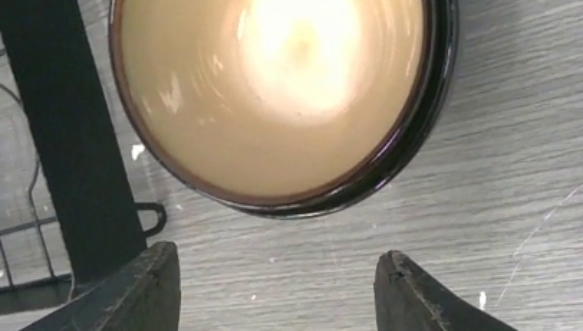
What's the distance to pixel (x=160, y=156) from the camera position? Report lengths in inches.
approximately 8.5in
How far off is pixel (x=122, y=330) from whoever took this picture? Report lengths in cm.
approximately 9.5cm
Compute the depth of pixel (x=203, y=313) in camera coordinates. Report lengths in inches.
approximately 12.7in
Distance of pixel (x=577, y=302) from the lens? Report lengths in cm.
approximately 23.6cm
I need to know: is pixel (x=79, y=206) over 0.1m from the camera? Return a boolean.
true
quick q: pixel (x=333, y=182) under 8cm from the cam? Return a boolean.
false
